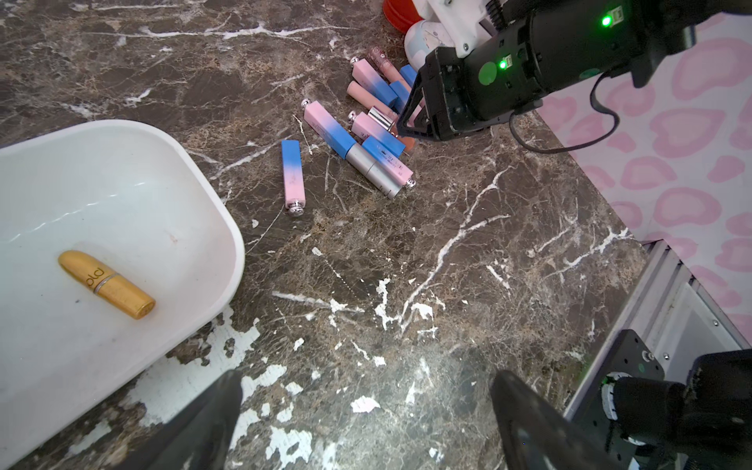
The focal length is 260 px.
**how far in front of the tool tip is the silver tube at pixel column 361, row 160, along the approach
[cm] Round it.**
Around 25 centimeters

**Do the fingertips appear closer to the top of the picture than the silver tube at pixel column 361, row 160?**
No

